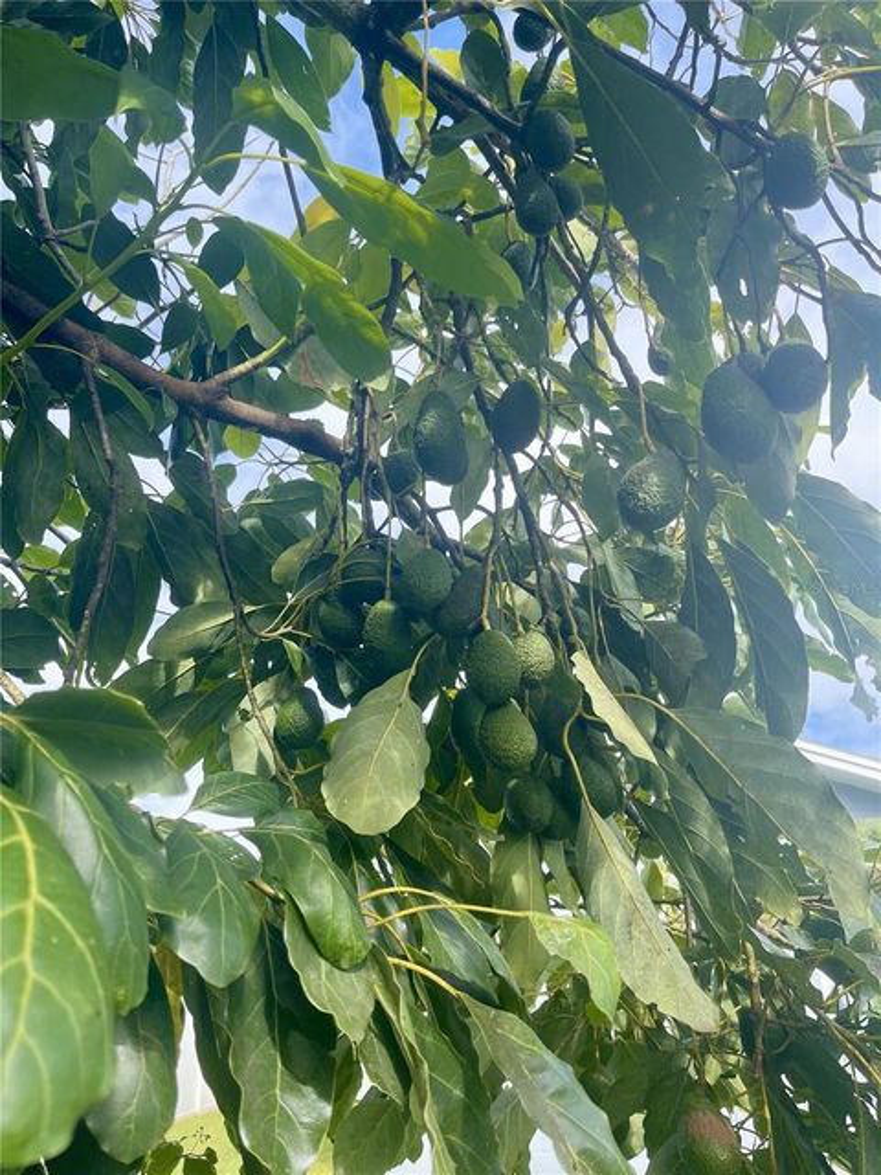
Operator: Estimate the large oval leaf located at (377, 760)'s real width, not how big it looks in the image. Report lengths in m.
Robot: 0.08 m
Operator: Estimate the ripening avocado located at (736, 415)'s real width, not how big it looks in the image. Report lengths in m.
Robot: 0.06 m
Operator: Estimate the green leaf located at (646, 153)'s real width, not how big it looks in the image. Report lengths in m.
Robot: 0.08 m
Operator: Measure the drooping leaf located at (637, 928) for me, longest side. Report lengths in m.
Robot: 0.20 m
Operator: The large oval leaf located at (377, 760) — how long is it (m)?
Robot: 0.14 m
Operator: need distance the green leaf located at (646, 153) to the large oval leaf located at (377, 760)
Report lengths in m.
Robot: 0.55 m
